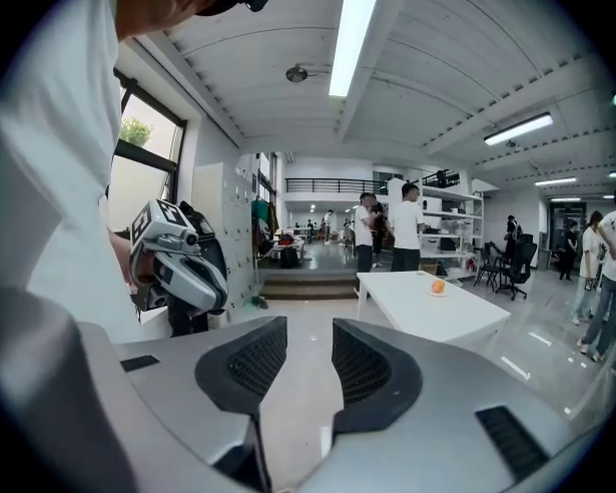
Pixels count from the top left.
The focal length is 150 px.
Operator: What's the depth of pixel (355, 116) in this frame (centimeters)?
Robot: Somewhere near 215 centimeters.
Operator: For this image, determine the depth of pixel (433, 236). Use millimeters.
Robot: Somewhere near 2443 millimeters.
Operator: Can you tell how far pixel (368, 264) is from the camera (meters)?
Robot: Looks like 2.55 meters.
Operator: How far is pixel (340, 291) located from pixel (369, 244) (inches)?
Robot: Approximately 37 inches.
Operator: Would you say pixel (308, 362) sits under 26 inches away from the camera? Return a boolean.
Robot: false
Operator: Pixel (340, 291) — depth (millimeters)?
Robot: Looks like 2539 millimeters.
